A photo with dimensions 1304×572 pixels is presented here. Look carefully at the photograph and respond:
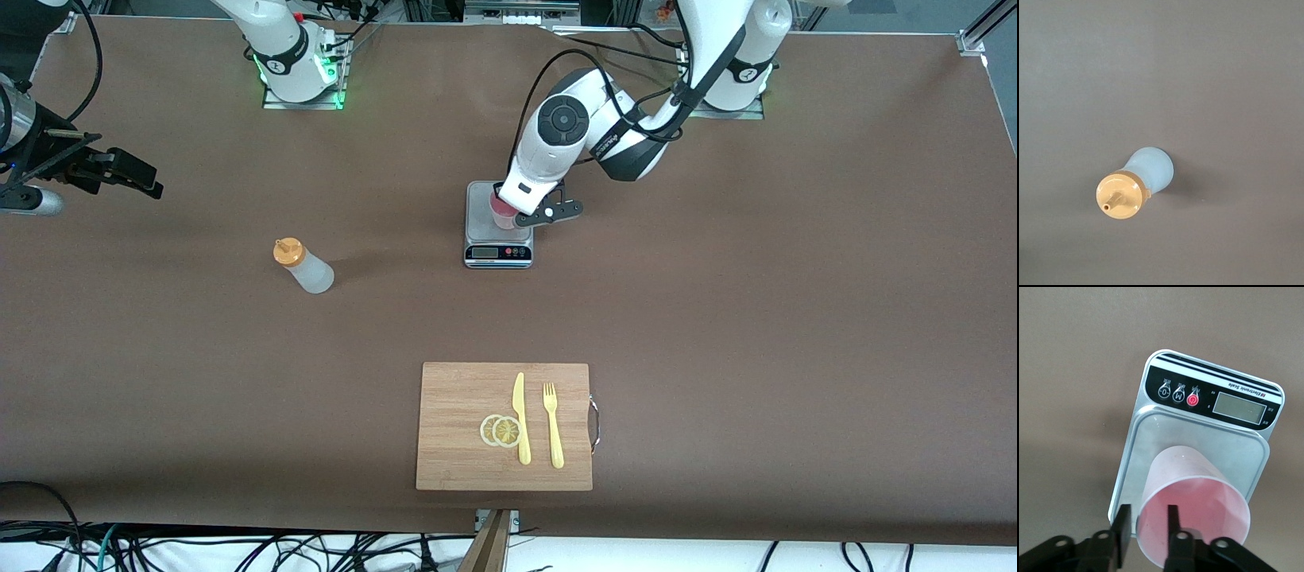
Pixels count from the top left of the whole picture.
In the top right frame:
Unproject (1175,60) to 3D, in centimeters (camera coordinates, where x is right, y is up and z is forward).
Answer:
(2.1, 11.9, 52.7)

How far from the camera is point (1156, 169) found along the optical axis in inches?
18.54

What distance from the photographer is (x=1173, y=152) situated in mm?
546

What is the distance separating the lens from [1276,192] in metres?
0.521

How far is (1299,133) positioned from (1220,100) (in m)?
0.128

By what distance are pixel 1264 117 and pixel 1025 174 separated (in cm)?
38.6

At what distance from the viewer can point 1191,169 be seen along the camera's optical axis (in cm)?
54.3

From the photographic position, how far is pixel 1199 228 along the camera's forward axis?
0.553 meters

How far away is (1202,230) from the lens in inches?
21.75

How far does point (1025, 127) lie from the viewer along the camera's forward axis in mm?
589

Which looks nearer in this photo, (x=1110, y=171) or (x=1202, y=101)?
(x=1202, y=101)

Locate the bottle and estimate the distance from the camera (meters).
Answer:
[1131, 187], 0.398 meters

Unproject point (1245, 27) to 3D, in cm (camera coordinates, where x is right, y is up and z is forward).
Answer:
(11.9, 16.3, 50.1)

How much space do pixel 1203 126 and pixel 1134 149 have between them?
112 millimetres

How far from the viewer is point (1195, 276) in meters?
0.565

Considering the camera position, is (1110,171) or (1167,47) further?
(1110,171)

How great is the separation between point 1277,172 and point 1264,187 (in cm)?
3.0

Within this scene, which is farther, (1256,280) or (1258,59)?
(1256,280)
